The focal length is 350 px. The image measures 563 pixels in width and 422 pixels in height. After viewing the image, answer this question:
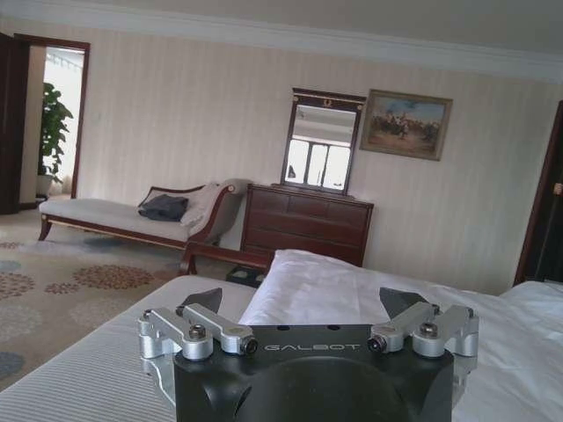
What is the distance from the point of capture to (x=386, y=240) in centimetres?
357.4

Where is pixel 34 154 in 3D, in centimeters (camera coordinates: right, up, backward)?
(-306.7, 77.0, -424.4)

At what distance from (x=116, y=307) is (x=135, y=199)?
192.6 centimetres

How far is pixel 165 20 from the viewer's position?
3.59 metres

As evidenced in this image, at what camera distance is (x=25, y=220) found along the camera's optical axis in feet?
12.76

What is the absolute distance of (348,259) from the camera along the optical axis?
3.18 m

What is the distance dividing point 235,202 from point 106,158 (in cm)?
166.4

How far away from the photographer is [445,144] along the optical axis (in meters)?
3.42

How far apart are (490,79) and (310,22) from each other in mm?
1805

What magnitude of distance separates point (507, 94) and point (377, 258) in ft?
6.60

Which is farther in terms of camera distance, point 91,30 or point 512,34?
point 91,30

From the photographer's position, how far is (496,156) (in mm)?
3364

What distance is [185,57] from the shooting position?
364.4 cm

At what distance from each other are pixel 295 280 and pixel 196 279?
1.938 ft

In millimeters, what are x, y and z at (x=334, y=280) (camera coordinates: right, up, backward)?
(201, -252, -1361)

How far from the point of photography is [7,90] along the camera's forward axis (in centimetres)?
375.1

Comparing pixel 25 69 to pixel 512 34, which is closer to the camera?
pixel 512 34

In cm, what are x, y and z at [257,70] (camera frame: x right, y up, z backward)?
(-26.9, 150.7, -357.4)

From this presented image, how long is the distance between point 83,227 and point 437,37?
12.135 feet

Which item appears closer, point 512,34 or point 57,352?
point 57,352

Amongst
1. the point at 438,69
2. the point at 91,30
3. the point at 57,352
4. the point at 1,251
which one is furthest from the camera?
the point at 91,30

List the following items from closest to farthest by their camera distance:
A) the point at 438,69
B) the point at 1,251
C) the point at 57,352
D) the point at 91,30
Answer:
the point at 57,352, the point at 1,251, the point at 438,69, the point at 91,30

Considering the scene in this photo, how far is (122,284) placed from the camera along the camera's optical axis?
2571 mm
